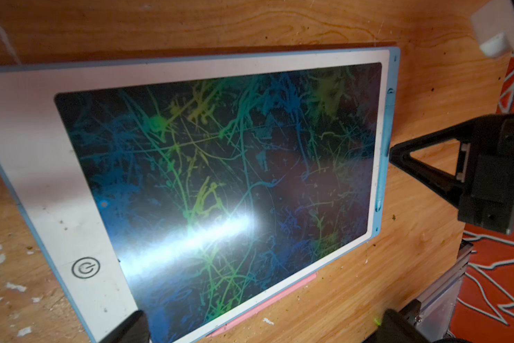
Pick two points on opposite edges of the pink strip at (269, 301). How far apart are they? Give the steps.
Real size ≈ 11.8 cm
Opposite edges: (210, 337), (317, 274)
Apparent size = √((317 - 210)² + (337 - 274)²) = 124 px
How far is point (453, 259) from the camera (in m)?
0.466
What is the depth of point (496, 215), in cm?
16.3
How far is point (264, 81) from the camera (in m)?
0.155
